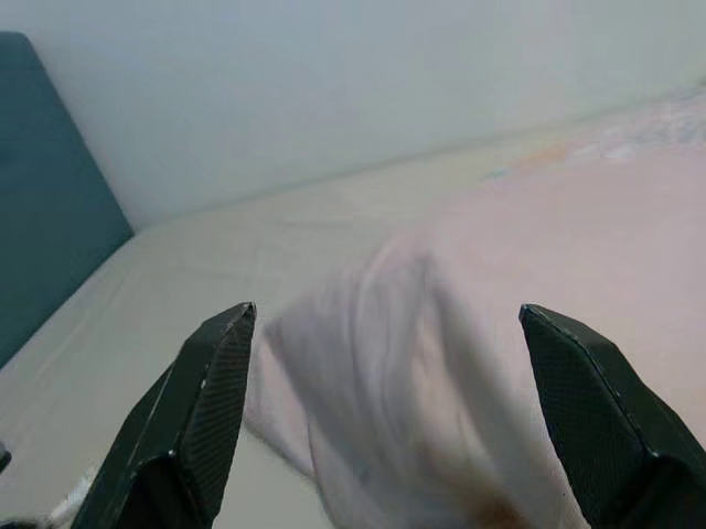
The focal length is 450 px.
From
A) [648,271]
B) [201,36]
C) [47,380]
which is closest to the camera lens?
[648,271]

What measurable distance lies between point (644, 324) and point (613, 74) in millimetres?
870

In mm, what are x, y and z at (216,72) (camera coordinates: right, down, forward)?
(-263, -354, 855)

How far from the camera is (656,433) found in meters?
0.068

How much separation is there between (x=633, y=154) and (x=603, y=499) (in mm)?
296

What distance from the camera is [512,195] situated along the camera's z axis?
310mm

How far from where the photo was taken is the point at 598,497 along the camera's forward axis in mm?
77

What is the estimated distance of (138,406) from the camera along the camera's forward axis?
0.243 ft

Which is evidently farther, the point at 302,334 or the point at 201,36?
the point at 201,36

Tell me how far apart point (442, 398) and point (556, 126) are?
0.825m

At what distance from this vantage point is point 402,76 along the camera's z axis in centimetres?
84.4

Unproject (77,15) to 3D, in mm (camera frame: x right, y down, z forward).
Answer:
(-515, -448, 830)

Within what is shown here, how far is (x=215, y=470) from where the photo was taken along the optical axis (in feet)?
0.256

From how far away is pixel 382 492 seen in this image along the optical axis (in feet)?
0.830

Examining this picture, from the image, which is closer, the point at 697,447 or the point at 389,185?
the point at 697,447

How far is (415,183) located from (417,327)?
63.1 cm

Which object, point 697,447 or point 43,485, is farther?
point 43,485

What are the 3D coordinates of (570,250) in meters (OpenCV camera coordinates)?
(0.099, -0.002, 0.202)

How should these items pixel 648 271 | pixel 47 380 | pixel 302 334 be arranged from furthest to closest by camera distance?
pixel 47 380, pixel 302 334, pixel 648 271

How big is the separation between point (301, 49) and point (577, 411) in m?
0.870

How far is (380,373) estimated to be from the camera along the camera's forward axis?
9.36 inches

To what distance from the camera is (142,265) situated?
0.830 meters

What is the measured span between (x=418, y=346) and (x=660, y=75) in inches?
35.80
